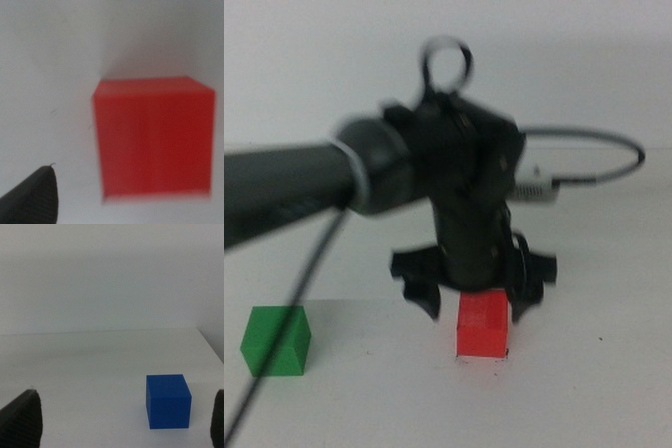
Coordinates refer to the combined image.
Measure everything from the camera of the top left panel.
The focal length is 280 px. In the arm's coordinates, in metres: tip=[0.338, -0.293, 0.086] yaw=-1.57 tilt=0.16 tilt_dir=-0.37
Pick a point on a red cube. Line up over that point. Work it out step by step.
Red cube: pixel (152, 140)
Spot straight below the gripper: (141, 160)
Offset right in the image ~ 0.005 m
Offset up in the image ~ 0.010 m
Image right, in the arm's axes = (cos(yaw), sin(yaw)) = (cos(-1.57), sin(-1.57)) = (0.001, -1.000)
Image up, in the arm's axes = (-sin(yaw), cos(yaw)) = (1.000, 0.001)
Move = offset right * image right + offset up * image up = 0.005 * (0.001, -1.000) + 0.010 * (1.000, 0.001) = (0.010, -0.005) m
Goal = tip + move = (0.338, -0.293) + (0.010, -0.005) = (0.348, -0.298) m
Length of the move = sqrt(0.010**2 + (-0.005)**2) = 0.011 m
Lined up to begin with (within 0.02 m)? 0.011 < 0.02, so yes
